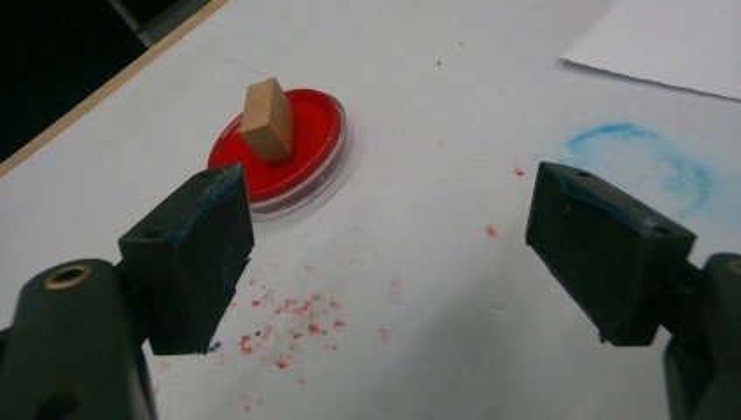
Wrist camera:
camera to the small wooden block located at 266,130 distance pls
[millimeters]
I'd say 166 millimeters.

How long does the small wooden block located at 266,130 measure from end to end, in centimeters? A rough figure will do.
Roughly 4 centimeters at its longest.

